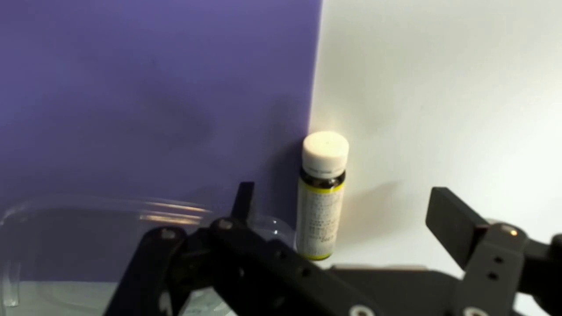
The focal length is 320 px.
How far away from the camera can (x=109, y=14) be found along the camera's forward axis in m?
0.130

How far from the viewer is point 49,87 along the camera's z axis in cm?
14.7

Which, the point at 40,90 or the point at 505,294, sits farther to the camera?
the point at 40,90

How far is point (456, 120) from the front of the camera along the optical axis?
170 mm

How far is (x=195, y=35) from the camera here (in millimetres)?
137

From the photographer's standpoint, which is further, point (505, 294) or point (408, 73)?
point (408, 73)

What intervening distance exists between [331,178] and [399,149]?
0.048 metres

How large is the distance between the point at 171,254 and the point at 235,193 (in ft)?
0.312

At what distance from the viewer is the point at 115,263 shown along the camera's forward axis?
0.224 m

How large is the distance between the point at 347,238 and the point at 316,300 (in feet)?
0.517

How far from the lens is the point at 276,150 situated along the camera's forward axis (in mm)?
175

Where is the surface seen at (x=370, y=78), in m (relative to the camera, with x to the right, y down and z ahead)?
(0.042, -0.038, 0.153)

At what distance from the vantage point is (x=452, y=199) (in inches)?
5.53

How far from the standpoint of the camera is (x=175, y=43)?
138 mm

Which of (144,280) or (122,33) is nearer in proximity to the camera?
(144,280)

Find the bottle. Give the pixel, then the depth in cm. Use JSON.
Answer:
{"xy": [319, 219], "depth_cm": 17.2}

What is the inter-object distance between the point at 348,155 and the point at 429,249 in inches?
4.41

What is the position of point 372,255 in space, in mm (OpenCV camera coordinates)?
(67, 71, 237)

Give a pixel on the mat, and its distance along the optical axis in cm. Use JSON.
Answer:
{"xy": [154, 88], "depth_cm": 15.0}
